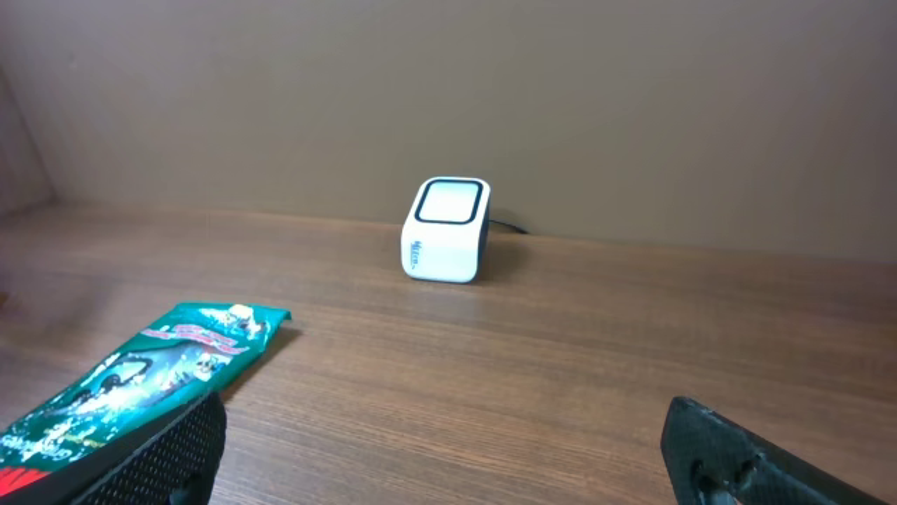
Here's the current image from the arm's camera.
Horizontal alignment with the green packet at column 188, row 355 requires moving which way, left or right? left
From the fingertips, how far forward (along the gripper axis) is the green packet in m? Digits only. 0.247
